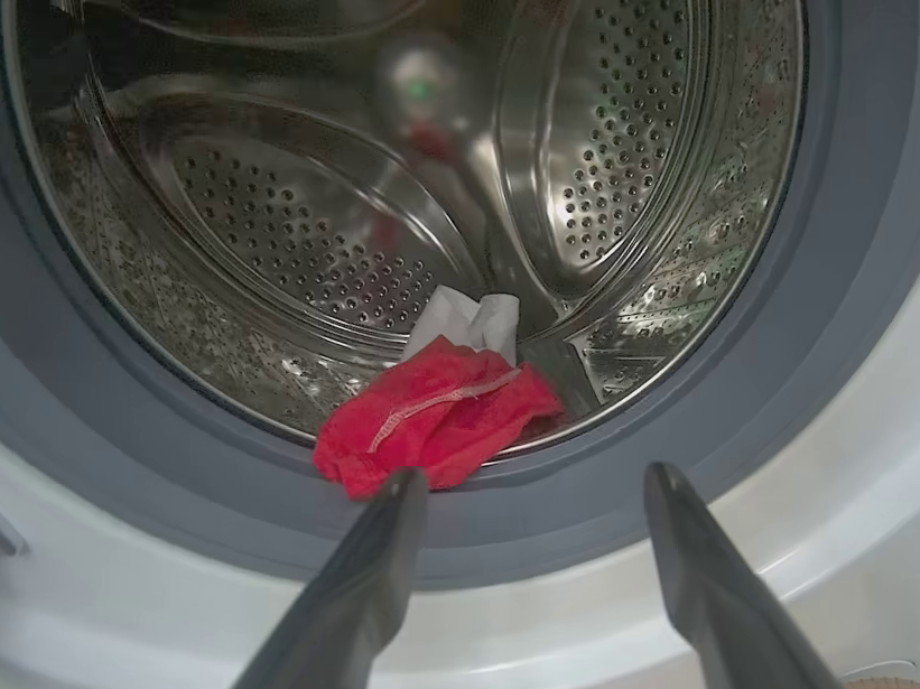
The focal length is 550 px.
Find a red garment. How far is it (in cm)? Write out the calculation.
Location: (446, 407)
Opposite edges: (392, 367), (467, 475)
Span in pixels = sqrt((467 - 392)**2 + (475 - 367)**2) = 131 px
True span ~ 7.7 cm
Depth = focal length * true span / span in pixels = 550 * 7.7 / 131 = 32.3 cm
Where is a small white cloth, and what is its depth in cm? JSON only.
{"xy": [471, 323], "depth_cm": 44.7}
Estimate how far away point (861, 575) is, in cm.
28.3
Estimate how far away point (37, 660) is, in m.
0.219
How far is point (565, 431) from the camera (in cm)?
31.3
